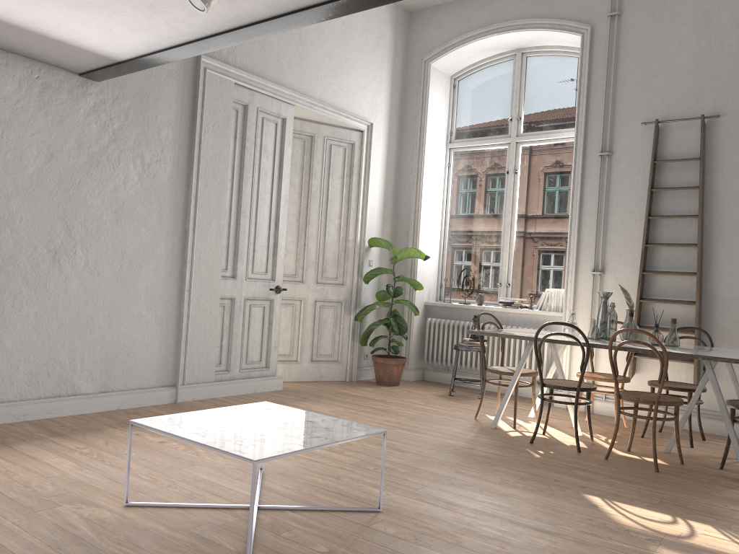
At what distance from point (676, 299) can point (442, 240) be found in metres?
2.88

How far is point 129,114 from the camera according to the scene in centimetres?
492

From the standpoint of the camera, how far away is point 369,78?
7225mm

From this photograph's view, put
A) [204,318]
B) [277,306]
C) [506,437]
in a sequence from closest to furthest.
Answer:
[506,437], [204,318], [277,306]

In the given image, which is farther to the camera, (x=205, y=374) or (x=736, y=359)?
(x=205, y=374)

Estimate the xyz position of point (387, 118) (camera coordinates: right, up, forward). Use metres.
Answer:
(0.22, 1.93, 7.53)

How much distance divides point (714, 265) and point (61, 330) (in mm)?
5352

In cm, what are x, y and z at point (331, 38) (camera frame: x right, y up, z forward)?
(-40, 255, 669)

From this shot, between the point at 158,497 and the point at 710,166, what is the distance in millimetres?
5220

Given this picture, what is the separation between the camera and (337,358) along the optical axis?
23.4 ft

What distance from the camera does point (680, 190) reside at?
5809 mm

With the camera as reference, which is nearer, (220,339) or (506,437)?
(506,437)

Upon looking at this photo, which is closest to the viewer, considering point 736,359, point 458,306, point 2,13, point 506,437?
point 2,13

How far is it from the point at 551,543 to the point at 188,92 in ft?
14.3

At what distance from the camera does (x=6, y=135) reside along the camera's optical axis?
13.9 ft

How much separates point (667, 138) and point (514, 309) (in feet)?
7.40

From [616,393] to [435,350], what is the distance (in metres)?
3.16

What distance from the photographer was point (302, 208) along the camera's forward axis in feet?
22.6

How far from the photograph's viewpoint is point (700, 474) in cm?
417

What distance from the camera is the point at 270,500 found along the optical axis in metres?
3.13

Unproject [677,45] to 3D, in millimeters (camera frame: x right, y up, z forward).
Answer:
(2828, 2176, 5881)

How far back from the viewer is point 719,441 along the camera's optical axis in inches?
206

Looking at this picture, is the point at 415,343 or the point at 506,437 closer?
the point at 506,437
